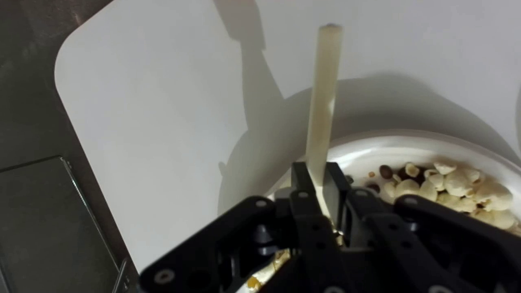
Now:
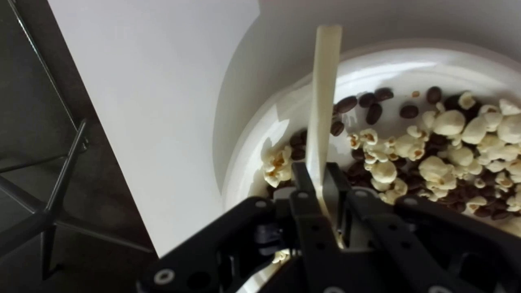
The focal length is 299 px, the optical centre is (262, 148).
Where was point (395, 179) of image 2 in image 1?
hidden
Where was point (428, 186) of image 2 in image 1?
hidden
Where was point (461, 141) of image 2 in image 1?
hidden
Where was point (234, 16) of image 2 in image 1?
[220, 147]
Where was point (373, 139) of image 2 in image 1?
hidden
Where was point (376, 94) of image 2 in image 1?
hidden
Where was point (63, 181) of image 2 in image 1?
out of view
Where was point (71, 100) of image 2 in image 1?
[113, 244]
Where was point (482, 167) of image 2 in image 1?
hidden
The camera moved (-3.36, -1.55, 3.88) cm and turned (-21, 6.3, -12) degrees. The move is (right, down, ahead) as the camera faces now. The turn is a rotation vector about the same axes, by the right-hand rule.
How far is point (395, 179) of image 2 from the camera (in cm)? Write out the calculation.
Same point in image 1: hidden, so can't triangulate
Depth by eye: about 18.4 cm
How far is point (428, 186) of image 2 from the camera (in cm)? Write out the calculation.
Same point in image 1: hidden, so can't triangulate
Depth by eye: about 18.0 cm
